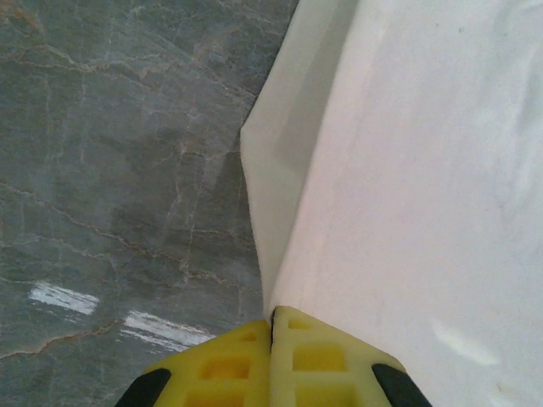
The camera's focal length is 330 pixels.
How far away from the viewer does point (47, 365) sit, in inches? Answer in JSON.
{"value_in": 5.7}
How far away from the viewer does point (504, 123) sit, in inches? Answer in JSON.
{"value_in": 7.5}
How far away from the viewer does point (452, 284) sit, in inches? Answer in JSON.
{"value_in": 7.6}
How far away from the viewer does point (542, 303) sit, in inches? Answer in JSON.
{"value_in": 8.6}
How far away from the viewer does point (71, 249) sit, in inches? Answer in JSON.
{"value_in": 5.6}
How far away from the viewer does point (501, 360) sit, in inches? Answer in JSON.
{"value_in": 8.4}
